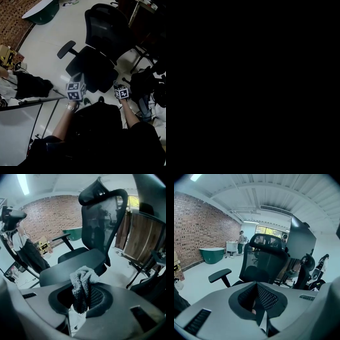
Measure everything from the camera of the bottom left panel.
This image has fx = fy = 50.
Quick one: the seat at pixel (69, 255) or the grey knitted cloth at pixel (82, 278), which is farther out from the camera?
The seat is further away.
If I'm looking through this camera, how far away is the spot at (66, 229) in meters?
The camera is 2.28m from the spot at (66, 229).
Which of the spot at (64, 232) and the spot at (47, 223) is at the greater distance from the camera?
The spot at (64, 232) is more distant.
